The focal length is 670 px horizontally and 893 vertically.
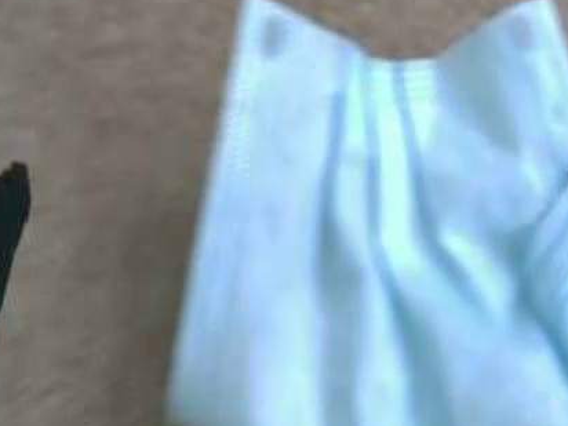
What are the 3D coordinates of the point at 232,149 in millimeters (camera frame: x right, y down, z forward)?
(-12, -11, 160)

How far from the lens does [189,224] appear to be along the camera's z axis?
171 millimetres

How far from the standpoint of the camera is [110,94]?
18.1 cm

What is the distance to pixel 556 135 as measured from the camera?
0.161 metres

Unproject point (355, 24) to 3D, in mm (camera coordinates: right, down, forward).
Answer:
(20, -41, 194)

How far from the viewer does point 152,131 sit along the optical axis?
17.9 cm

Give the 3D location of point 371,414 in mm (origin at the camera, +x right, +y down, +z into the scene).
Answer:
(19, 34, 152)

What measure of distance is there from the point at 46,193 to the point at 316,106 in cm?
7.2

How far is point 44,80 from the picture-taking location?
0.594 ft

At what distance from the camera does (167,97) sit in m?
0.182

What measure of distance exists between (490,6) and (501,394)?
0.299 ft

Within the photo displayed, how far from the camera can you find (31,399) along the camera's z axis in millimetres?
155

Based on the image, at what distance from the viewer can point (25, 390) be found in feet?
0.511

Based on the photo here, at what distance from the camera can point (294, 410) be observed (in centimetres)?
15.1

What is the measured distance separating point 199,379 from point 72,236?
0.149 feet
